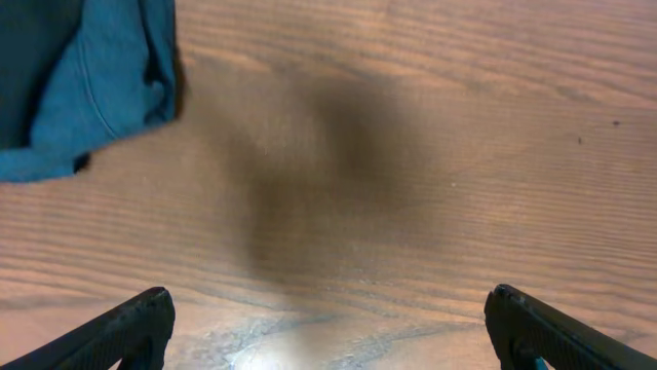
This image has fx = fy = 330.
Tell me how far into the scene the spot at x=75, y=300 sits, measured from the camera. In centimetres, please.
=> ~21.5 cm
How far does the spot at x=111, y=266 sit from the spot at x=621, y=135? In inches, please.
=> ~15.8 in
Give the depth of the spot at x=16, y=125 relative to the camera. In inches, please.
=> ~7.5 in
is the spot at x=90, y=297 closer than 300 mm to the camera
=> yes
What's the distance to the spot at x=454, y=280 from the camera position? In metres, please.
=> ~0.235 m
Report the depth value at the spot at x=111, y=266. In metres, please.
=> ~0.222 m
